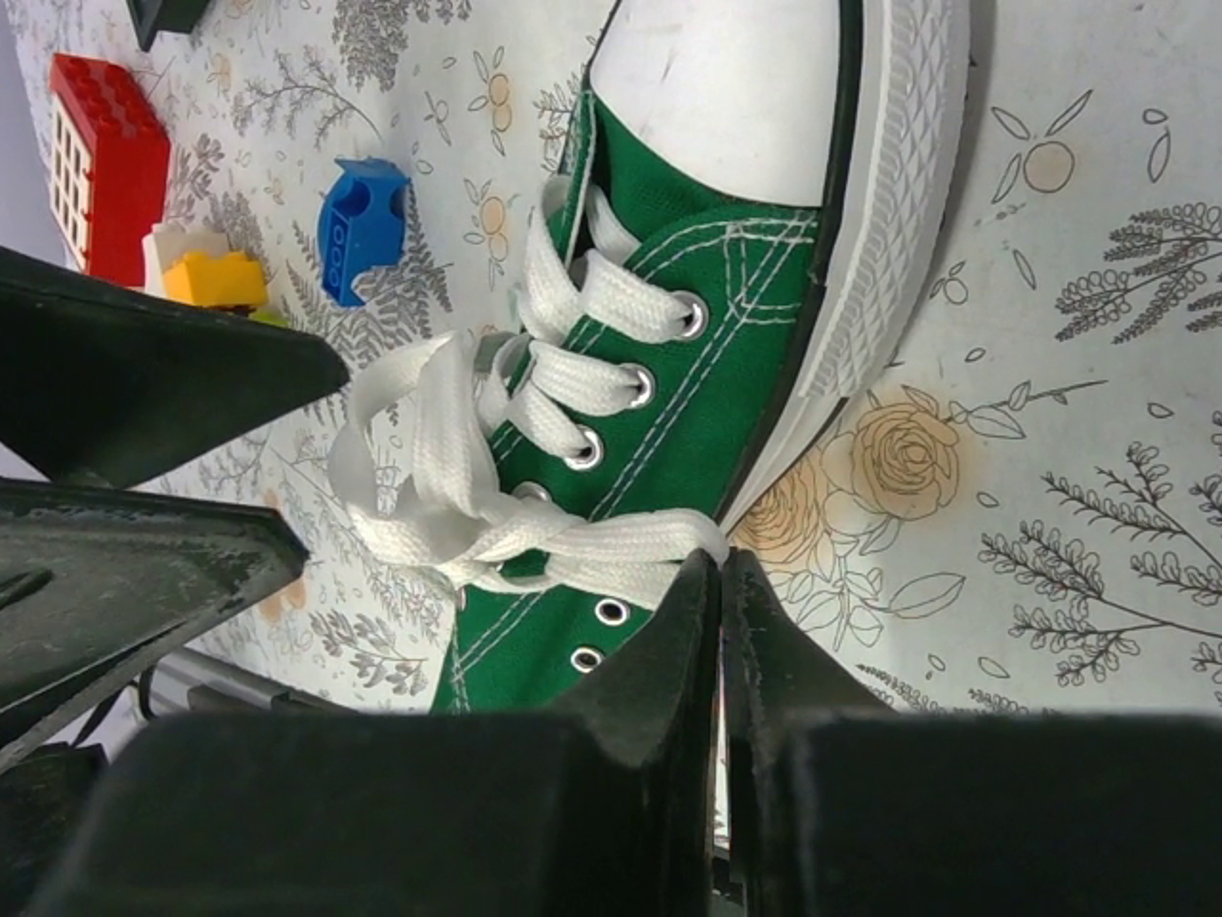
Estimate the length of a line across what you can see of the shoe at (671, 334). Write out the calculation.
Real size ≈ 7.2 cm
Opposite edges: (529, 235), (815, 435)
Size in the image = √((815 - 529)² + (435 - 235)²) = 349 px
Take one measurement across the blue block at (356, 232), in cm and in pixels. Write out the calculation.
Real size ≈ 3.0 cm
Opposite edges: (317, 230), (403, 235)
Size in the image = √((403 - 317)² + (235 - 230)²) = 86 px
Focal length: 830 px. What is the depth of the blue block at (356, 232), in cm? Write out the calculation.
Depth = focal length × real size / size in the image = 830 × 3.0 / 86 = 29.0 cm
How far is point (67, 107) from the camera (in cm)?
41.9
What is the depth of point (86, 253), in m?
0.440
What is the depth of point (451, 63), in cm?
26.0
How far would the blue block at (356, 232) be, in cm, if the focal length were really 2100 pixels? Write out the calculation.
Depth = focal length × real size / size in the image = 2100 × 3.0 / 86 = 73.3 cm
